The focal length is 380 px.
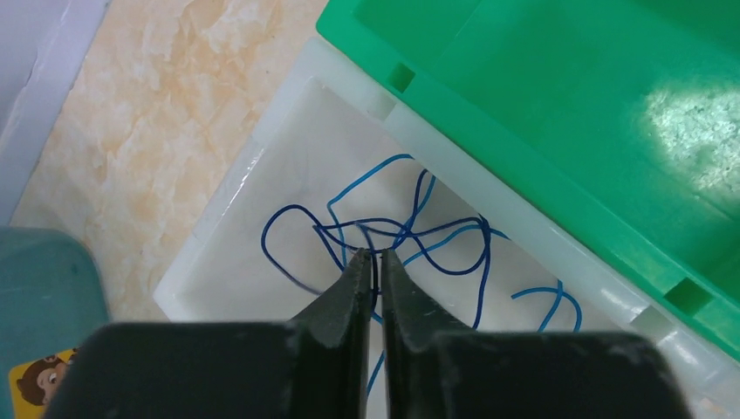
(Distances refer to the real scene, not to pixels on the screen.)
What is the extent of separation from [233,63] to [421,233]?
15.5 cm

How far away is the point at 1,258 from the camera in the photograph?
229 mm

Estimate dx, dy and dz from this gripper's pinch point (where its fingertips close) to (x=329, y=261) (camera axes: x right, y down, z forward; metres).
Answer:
(-0.025, 0.008, 0.051)

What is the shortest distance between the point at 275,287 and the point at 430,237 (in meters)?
0.078

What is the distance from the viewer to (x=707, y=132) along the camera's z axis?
0.142m

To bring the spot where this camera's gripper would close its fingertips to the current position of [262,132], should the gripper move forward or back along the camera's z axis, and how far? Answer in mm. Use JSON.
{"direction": "back", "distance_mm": 21}

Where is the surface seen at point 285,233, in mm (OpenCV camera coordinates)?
(-40, 11, 167)

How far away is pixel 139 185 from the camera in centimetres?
26.4

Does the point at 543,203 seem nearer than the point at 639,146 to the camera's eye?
Yes

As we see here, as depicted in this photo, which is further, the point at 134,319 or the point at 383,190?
the point at 134,319

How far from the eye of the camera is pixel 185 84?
0.799ft

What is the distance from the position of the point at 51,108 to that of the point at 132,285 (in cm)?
16.0

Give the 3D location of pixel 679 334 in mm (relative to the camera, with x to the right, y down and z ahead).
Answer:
(70, 29, 86)

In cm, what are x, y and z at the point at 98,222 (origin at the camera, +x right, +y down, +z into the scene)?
(-21.1, 1.0, 28.3)

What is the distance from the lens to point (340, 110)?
0.132 metres

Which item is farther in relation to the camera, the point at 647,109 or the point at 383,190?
the point at 383,190

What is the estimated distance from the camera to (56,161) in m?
0.298

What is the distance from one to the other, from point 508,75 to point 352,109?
0.258 ft

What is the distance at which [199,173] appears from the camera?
0.794 ft

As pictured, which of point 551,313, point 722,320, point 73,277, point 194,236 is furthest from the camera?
point 73,277

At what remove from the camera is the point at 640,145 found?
0.493 feet

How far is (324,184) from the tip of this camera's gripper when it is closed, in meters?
0.041

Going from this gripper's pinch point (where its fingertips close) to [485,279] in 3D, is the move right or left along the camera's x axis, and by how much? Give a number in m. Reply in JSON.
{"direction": "right", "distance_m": 0.051}

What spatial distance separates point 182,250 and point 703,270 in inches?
7.89

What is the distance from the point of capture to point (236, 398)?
3.0cm

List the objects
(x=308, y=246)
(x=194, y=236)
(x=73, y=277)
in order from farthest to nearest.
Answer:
1. (x=73, y=277)
2. (x=308, y=246)
3. (x=194, y=236)

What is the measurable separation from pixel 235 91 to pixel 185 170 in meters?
0.064
